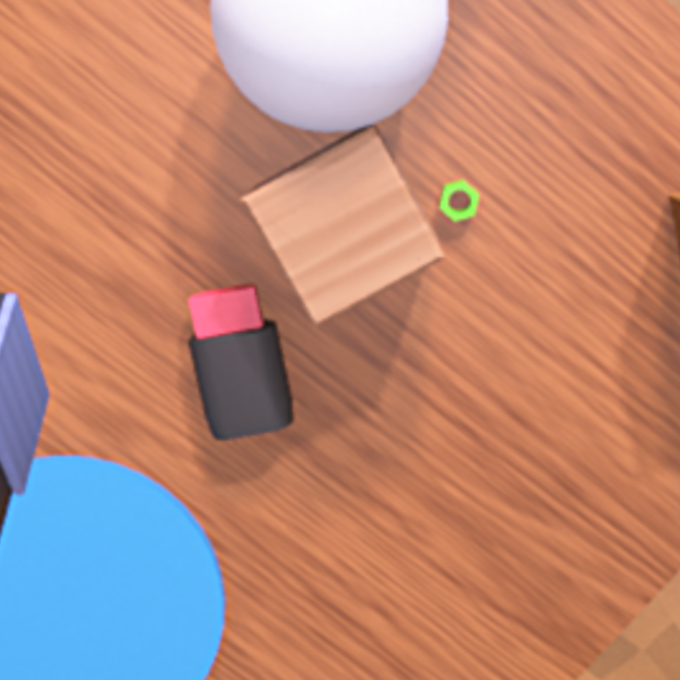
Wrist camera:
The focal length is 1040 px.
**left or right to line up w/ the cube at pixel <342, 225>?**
left

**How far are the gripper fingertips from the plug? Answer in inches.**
6.0

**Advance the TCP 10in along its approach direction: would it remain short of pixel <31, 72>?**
No

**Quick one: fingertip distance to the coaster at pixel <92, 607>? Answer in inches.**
8.3

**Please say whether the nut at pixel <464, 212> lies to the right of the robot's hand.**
Yes

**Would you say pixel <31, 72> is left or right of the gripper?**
left

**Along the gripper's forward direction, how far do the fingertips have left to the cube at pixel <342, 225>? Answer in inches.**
3.7

